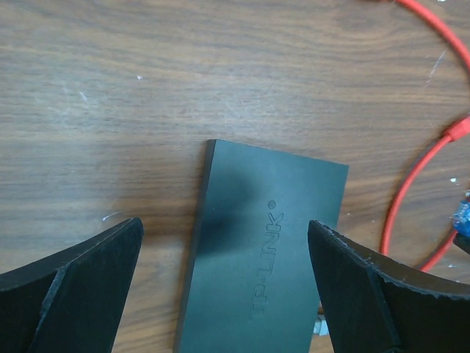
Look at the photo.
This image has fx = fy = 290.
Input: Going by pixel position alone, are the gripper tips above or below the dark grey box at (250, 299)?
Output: Above.
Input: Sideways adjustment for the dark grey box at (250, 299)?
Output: Right by 16 millimeters.
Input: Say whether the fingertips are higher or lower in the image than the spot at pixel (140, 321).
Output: Higher.
